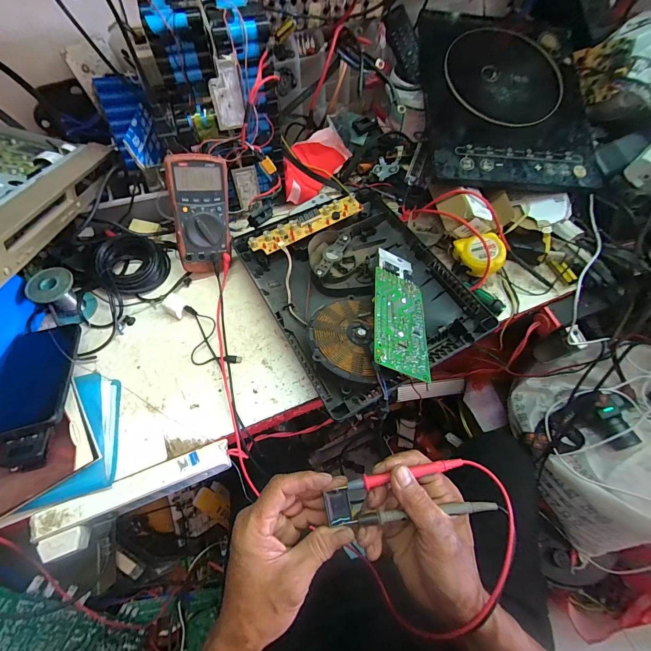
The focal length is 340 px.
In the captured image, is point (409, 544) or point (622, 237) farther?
point (622, 237)

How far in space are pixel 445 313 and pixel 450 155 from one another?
0.817 feet

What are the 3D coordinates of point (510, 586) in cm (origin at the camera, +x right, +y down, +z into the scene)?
(28.4, 40.0, 52.0)

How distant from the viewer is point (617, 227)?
0.58 meters

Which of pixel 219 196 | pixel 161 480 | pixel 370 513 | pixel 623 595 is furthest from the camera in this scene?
pixel 623 595

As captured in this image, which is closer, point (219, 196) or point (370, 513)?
point (370, 513)

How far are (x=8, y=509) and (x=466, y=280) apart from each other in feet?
2.19

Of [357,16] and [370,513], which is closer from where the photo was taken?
[370,513]

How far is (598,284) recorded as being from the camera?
1.826 feet

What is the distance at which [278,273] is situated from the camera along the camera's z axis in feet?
1.84

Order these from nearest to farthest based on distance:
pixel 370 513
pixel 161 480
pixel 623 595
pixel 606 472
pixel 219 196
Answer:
pixel 370 513
pixel 161 480
pixel 219 196
pixel 606 472
pixel 623 595

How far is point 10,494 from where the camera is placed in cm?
37.1

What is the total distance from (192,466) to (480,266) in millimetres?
494

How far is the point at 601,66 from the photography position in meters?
0.64

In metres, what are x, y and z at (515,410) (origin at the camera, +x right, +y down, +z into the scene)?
(0.373, 0.167, 0.668)

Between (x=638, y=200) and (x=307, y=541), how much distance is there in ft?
2.28

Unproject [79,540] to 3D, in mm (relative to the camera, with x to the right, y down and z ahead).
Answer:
(-285, 249, 393)

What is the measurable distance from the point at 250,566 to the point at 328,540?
0.07 m

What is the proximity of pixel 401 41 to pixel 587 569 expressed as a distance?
1.08 meters

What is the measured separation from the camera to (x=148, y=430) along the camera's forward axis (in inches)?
17.65

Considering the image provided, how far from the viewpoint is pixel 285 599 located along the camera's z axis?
0.27m

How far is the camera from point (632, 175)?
55.8 cm

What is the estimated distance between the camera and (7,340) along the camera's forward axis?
46.3cm
